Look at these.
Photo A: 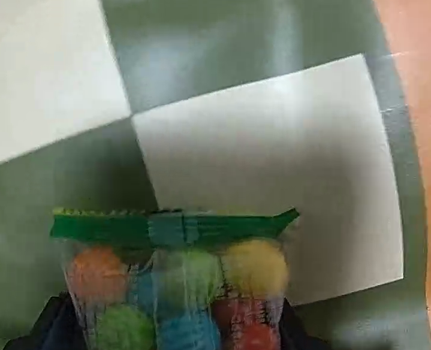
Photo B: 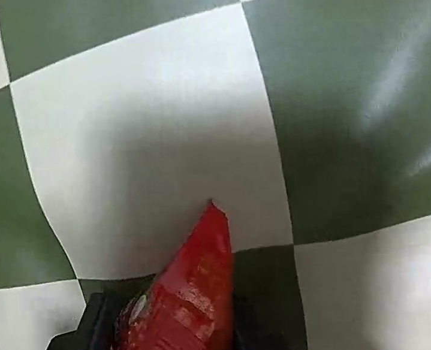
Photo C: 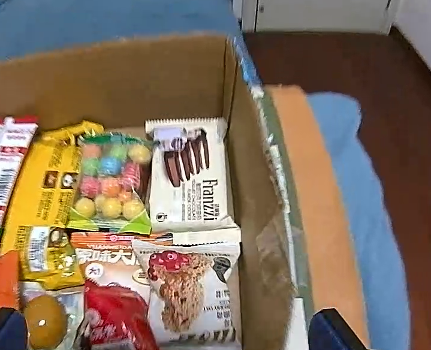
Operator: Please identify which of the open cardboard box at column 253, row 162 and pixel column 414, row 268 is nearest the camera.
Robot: The open cardboard box at column 253, row 162
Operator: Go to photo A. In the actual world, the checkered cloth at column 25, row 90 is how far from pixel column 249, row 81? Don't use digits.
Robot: Seventy-one millimetres
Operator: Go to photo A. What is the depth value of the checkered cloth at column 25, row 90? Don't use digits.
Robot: One hundred seven millimetres
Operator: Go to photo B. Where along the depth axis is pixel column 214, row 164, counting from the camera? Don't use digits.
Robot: One hundred eleven millimetres
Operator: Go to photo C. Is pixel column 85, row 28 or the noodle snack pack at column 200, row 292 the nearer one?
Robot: The noodle snack pack at column 200, row 292
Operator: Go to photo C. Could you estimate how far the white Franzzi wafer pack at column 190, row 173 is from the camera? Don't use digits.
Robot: Three hundred thirteen millimetres
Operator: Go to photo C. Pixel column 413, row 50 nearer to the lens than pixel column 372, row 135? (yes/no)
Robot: No
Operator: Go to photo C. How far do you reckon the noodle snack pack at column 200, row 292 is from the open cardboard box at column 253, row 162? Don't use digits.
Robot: Ninety-nine millimetres
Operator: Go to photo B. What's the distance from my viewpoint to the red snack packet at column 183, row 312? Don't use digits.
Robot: Ninety-two millimetres
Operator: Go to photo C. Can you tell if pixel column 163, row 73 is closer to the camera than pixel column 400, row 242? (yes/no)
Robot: Yes
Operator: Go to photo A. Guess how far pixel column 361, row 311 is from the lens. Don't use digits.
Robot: Ninety-seven millimetres
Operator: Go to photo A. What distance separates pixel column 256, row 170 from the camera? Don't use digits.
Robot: One hundred one millimetres
